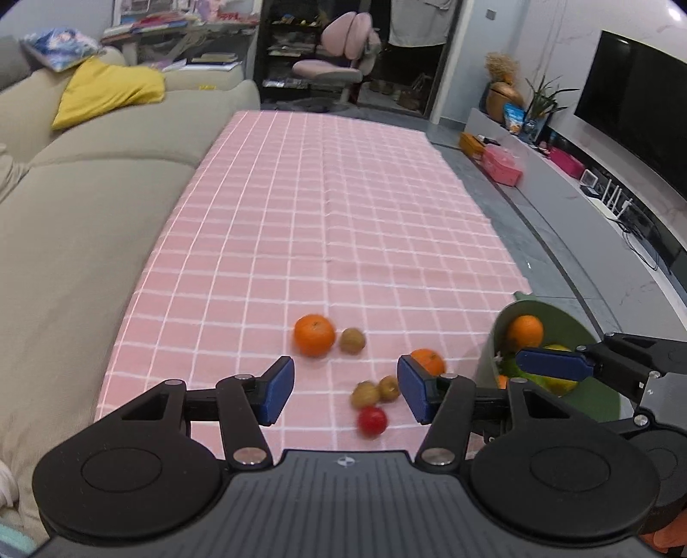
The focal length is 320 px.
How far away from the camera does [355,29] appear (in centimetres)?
163.9

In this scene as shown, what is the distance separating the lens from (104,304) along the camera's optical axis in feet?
1.039

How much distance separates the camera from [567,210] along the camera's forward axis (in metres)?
1.467

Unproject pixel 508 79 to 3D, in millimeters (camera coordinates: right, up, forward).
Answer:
(1331, 1702, 1979)

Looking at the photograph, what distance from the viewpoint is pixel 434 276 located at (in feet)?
1.490

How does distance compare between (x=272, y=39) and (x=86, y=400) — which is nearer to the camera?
(x=86, y=400)

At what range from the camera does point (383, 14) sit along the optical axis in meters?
2.357

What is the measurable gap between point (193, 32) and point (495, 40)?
2.449 m

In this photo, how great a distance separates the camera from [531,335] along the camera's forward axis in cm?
31.4

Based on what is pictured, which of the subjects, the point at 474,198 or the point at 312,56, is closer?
the point at 474,198

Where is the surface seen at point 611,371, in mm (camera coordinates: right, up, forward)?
(150, -49, 129)

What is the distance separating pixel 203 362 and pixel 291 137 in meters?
0.626

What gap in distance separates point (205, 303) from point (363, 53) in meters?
2.143

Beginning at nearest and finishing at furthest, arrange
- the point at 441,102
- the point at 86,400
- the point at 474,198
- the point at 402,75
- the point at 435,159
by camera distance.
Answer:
the point at 86,400
the point at 435,159
the point at 474,198
the point at 441,102
the point at 402,75

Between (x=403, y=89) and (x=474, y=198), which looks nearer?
(x=474, y=198)

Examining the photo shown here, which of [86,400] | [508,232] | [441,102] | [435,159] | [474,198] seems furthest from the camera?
[441,102]

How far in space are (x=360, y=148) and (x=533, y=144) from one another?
1829mm

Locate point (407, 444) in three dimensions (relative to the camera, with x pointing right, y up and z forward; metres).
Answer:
(0.058, -0.151, 0.274)

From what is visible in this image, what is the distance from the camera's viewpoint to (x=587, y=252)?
1.334 m

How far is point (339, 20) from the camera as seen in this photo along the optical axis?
168.2 cm

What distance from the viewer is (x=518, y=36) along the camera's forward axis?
72.59 inches

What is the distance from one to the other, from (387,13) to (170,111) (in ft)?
9.444

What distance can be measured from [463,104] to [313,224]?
9.274ft
